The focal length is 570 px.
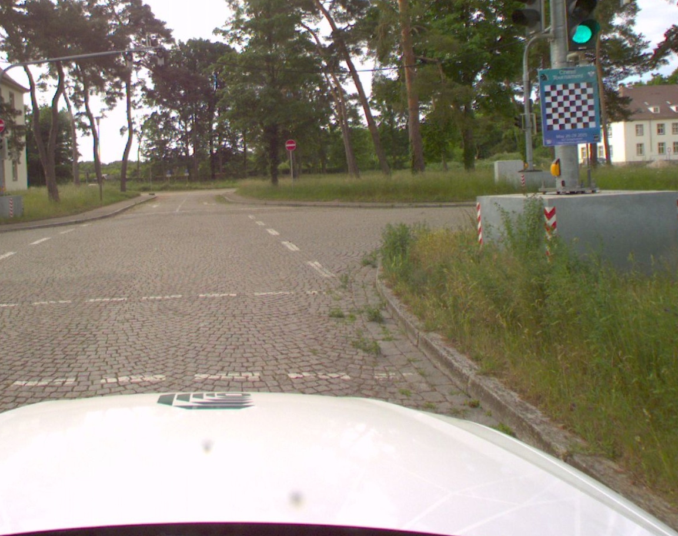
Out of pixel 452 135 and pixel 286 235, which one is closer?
pixel 286 235

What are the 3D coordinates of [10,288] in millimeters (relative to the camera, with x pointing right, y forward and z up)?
(-4792, 7672, -377)

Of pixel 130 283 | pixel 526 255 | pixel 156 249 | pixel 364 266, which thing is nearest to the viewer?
pixel 526 255

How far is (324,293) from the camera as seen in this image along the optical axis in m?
7.44

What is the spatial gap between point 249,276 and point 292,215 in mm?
12801

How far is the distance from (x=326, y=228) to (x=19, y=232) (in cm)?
1037

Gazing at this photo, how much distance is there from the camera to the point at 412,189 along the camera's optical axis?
27352mm

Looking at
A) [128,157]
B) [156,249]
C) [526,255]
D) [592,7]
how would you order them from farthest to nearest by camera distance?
[128,157] → [156,249] → [592,7] → [526,255]

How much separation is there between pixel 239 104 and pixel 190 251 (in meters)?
26.2

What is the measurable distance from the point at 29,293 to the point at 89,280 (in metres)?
0.97

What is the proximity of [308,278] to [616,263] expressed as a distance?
3619 millimetres

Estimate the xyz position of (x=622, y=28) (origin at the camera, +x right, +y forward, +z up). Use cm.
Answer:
(2479, 5680, 2164)

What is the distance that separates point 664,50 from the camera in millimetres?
36919

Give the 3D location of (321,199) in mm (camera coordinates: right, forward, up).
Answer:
(-1030, 29715, 3460)

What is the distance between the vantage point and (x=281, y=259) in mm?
10234

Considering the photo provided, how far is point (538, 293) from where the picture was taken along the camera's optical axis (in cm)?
504

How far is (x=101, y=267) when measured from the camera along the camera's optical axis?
31.1 feet

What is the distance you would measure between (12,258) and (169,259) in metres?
3.61

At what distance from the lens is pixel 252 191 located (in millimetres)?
40554

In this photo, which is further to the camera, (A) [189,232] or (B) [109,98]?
(B) [109,98]

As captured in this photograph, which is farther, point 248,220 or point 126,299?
point 248,220

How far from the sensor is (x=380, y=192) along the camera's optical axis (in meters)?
28.1

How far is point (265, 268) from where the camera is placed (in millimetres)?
9217
